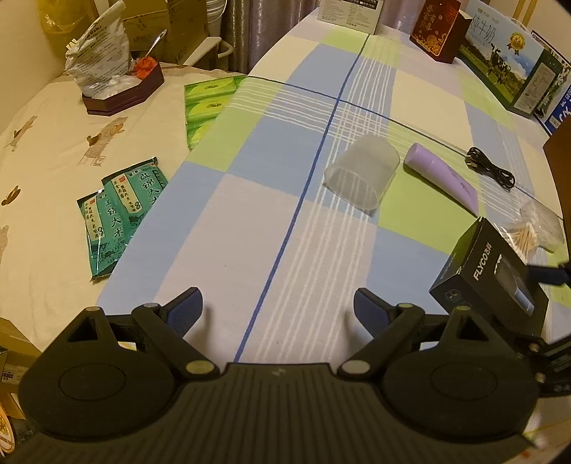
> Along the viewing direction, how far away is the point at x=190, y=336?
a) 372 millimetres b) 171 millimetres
b
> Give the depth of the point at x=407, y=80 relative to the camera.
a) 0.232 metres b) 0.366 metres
b
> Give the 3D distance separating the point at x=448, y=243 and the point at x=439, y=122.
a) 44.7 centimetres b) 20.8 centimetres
b
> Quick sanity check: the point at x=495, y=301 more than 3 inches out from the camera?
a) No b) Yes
b
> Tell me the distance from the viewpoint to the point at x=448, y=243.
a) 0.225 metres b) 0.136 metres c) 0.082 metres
a
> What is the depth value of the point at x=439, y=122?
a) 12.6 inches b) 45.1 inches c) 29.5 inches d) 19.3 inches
a
